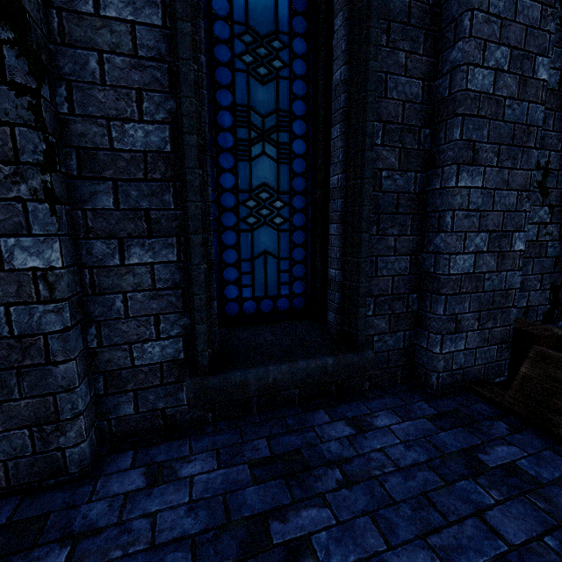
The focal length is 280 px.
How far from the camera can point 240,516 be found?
1549mm

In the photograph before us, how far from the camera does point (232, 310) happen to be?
269 centimetres

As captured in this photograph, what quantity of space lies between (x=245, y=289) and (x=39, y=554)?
201cm

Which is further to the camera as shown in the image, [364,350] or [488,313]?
[488,313]

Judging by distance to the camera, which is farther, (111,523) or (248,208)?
(248,208)

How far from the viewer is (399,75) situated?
235 cm

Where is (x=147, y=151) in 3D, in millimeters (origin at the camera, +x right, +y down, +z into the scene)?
(-889, -866, 1878)

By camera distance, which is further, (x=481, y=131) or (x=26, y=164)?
(x=481, y=131)

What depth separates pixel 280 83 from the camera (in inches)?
98.1

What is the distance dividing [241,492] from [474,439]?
1.75 meters

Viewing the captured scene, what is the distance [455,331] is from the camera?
2.62 m

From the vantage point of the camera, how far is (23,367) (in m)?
1.61

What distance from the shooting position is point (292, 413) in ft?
7.99

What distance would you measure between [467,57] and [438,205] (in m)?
1.12

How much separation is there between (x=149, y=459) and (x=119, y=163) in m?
2.01

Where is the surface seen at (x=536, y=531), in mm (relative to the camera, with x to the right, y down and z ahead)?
(1331, 1303, 1461)

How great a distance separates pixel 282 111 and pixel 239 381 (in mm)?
2333

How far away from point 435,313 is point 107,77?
10.1 feet

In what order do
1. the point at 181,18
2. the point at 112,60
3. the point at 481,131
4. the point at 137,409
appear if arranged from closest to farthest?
1. the point at 181,18
2. the point at 112,60
3. the point at 137,409
4. the point at 481,131

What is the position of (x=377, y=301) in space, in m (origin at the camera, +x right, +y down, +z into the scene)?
(0.90, 0.19, 2.64)

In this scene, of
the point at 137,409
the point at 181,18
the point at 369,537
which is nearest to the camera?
the point at 369,537

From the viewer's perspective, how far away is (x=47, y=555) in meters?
1.37

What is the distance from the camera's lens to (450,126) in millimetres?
2334
